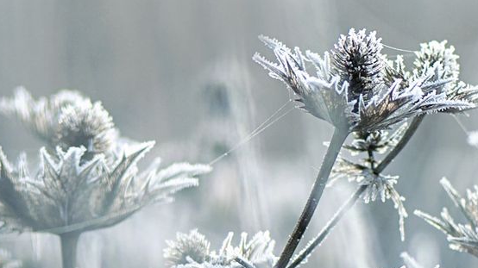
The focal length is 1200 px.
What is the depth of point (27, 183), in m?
0.284
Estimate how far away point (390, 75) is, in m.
0.282
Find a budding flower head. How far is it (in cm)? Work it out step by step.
Pixel: (355, 85)
Endpoints: (254, 59), (468, 107)
Apparent size = sqrt((468 - 254)^2 + (107 - 59)^2) = 219 px
Actual size ≈ 5.0 cm
Distance = focal length * actual size / apparent size = 1200 * 5.0 / 219 = 27.4 cm
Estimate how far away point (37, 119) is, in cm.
31.9
